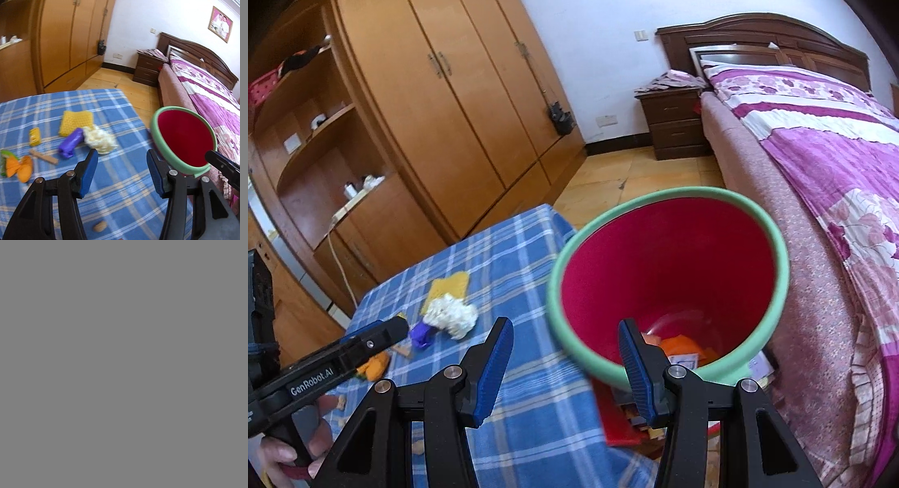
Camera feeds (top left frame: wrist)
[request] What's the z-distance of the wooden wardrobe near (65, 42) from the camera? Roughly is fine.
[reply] Around 744 mm
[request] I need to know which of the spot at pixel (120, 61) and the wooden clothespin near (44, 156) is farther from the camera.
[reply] The spot at pixel (120, 61)
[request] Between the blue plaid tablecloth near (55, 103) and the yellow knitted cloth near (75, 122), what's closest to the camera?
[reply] The yellow knitted cloth
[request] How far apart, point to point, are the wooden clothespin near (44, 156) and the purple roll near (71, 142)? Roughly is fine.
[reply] Around 70 mm
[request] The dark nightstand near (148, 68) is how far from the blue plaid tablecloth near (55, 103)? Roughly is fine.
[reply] Around 1671 mm
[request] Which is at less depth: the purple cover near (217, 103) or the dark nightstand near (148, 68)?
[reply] The purple cover
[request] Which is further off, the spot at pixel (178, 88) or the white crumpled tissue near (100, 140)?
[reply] The spot at pixel (178, 88)
